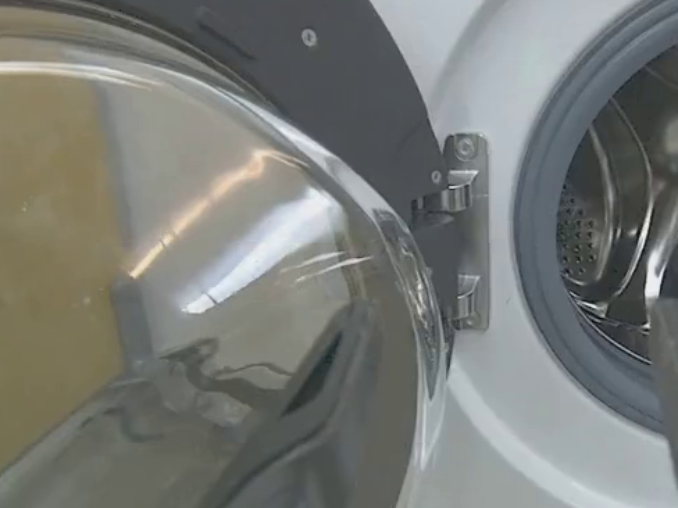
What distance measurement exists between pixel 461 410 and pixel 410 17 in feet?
0.88

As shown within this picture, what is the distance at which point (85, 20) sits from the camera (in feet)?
0.84

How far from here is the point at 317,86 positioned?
32.9 cm

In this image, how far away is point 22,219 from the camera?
24.4cm

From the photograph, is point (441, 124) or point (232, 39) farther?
point (441, 124)

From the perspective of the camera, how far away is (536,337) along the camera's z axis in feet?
1.53

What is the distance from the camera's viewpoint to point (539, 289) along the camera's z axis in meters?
0.46

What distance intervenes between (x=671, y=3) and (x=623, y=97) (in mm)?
385

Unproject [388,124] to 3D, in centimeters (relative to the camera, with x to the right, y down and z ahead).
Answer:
(2.5, -6.7, 36.2)

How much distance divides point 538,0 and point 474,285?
188mm

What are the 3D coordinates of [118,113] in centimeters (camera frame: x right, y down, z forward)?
(-6.8, -4.4, 24.3)

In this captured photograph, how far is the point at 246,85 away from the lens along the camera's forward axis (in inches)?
11.87

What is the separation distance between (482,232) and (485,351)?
0.303 feet

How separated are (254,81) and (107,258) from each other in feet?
0.32

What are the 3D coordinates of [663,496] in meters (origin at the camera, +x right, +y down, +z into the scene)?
(0.241, 0.187, 0.471)

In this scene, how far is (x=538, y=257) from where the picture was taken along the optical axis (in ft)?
1.47

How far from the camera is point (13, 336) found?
250mm

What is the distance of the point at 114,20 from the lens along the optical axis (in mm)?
269

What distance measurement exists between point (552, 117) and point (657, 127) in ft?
1.30
